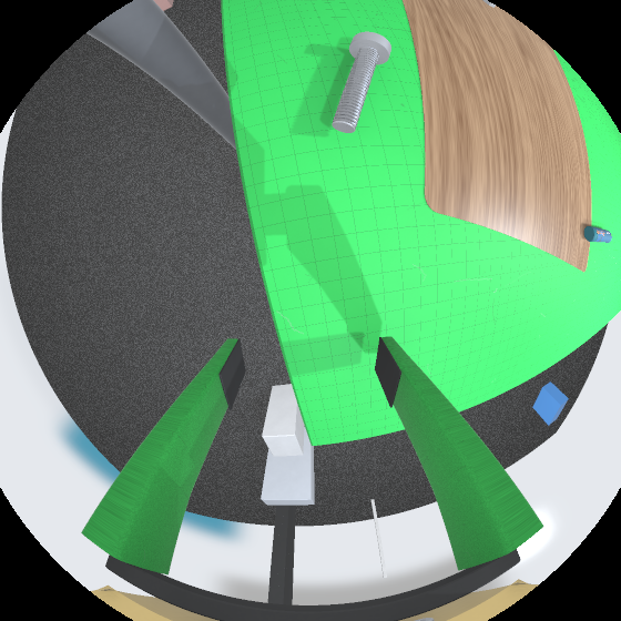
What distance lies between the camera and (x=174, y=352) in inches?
46.82

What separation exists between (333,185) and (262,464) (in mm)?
2126

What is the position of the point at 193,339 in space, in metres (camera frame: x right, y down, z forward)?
(-0.675, 0.170, 1.155)

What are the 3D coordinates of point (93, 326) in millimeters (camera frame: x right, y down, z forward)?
(-1685, 125, 1138)

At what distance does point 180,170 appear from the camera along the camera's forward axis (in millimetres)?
819

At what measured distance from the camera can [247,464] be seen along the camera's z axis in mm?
1627

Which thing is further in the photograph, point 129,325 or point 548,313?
point 129,325

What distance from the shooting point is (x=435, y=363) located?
0.461 feet

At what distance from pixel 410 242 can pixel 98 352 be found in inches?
85.35

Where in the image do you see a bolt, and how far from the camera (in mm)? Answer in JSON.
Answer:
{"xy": [359, 78], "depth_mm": 64}

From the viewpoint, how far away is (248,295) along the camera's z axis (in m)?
1.061

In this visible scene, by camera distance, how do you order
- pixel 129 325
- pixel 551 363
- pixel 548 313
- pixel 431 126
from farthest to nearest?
pixel 129 325
pixel 551 363
pixel 548 313
pixel 431 126

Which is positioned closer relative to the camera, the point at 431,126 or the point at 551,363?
the point at 431,126

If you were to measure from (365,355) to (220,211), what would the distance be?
102.4 cm

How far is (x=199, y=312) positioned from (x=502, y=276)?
1224 millimetres

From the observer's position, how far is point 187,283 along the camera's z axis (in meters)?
1.034

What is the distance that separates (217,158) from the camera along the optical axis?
2.663 ft

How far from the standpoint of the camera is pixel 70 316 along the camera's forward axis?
1.111 m
